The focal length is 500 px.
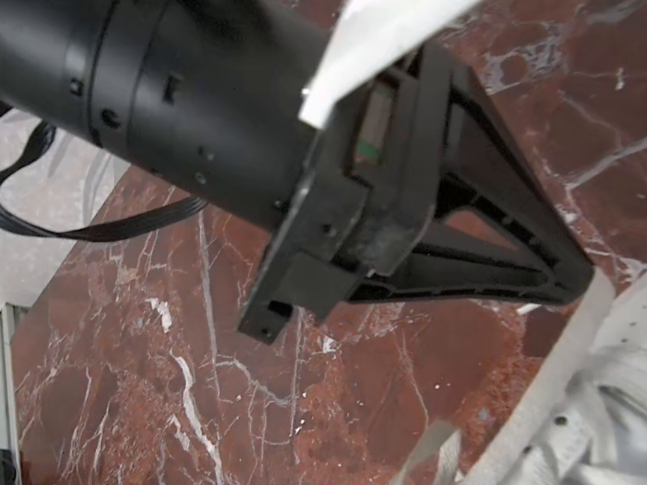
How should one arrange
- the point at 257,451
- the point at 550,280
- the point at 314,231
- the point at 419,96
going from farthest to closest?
1. the point at 257,451
2. the point at 550,280
3. the point at 419,96
4. the point at 314,231

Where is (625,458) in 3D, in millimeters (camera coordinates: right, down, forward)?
(90, 61, 149)

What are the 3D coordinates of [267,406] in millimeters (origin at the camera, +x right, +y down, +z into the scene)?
(-38, 102, 324)

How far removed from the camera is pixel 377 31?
11.4 centimetres

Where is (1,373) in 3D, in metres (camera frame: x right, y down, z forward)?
(-0.400, 0.152, 0.596)

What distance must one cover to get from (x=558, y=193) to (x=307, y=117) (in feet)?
0.610

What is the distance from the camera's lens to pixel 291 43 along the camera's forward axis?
0.451ft

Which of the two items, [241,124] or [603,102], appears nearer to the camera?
[241,124]

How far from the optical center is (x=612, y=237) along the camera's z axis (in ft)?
0.796

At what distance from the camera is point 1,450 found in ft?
1.651

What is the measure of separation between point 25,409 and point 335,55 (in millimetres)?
563

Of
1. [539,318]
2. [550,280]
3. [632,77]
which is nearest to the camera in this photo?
[550,280]

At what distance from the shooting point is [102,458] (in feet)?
1.343

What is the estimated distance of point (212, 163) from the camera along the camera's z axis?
13.7 cm

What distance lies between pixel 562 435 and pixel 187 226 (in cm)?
37.3

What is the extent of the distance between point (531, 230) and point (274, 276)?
0.080 metres

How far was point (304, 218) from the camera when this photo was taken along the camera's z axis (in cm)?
11.3

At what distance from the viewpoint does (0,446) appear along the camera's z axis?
52.8cm

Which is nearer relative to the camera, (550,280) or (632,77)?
(550,280)

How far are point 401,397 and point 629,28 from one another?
21.4 centimetres

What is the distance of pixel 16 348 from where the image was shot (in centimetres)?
59.3

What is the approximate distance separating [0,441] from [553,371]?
0.597m

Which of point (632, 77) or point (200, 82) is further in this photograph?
point (632, 77)
